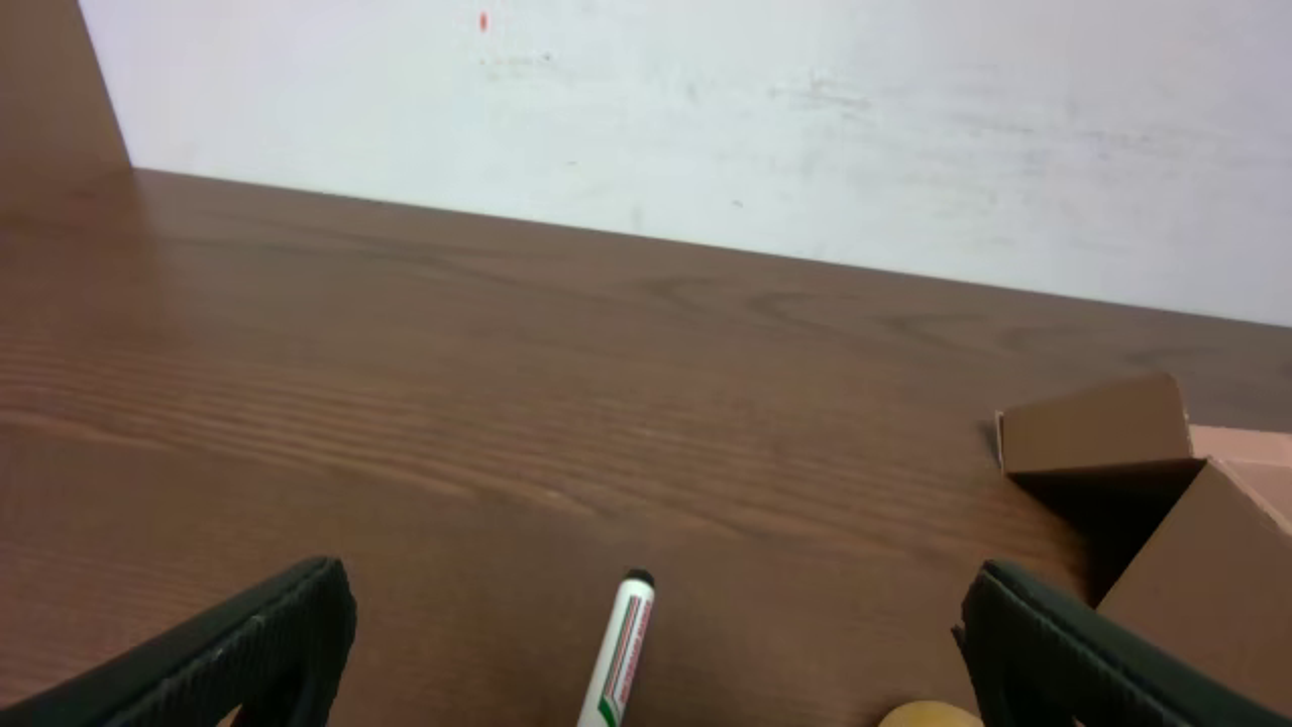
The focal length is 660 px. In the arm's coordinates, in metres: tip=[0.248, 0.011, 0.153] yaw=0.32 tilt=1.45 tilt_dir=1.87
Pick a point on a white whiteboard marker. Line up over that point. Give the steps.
White whiteboard marker: at (634, 598)
Where the gripper would land: below the picture
Offset right in the picture: about 0.012 m
Offset up in the picture: about 0.111 m
Picture right, in the arm's axes = (cos(yaw), sin(yaw)) = (cos(0.32), sin(0.32)) = (0.949, 0.315)
Picture up, in the arm's axes = (-sin(yaw), cos(yaw)) = (-0.315, 0.949)
Move = offset right * picture right + offset up * picture up = 0.012 * (0.949, 0.315) + 0.111 * (-0.315, 0.949) = (-0.024, 0.109) m
Target = tip + move = (0.248, 0.011) + (-0.024, 0.109) = (0.224, 0.120) m
Distance to move = sqrt((-0.024)^2 + 0.109^2) = 0.112 m
Lined up already (within 0.02 m)? 0.112 >= 0.02, so no
